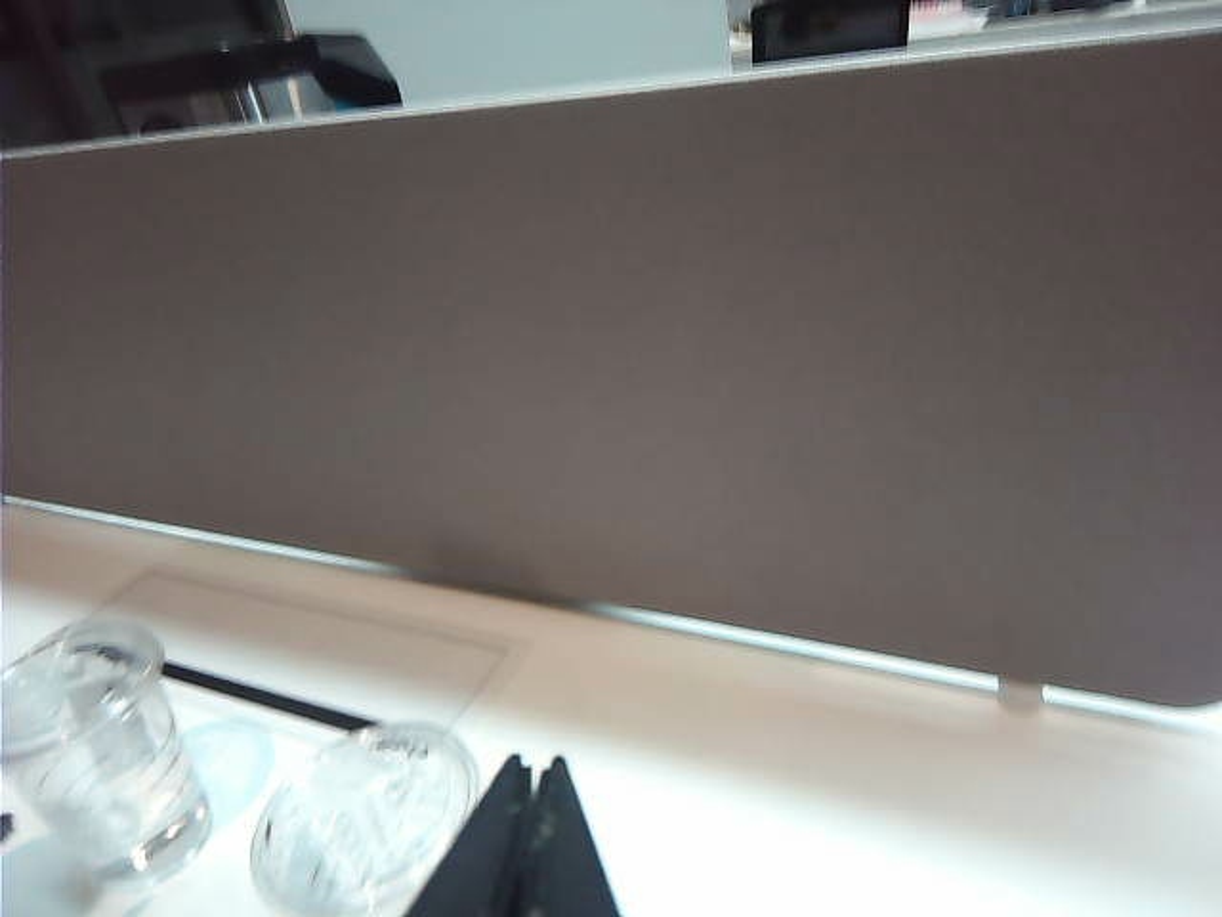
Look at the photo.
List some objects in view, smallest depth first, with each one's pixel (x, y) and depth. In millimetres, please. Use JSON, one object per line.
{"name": "clear glass cup", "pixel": [367, 822], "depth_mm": 364}
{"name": "brown desk divider panel", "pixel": [919, 360], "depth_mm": 410}
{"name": "clear glass cup", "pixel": [90, 742], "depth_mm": 433}

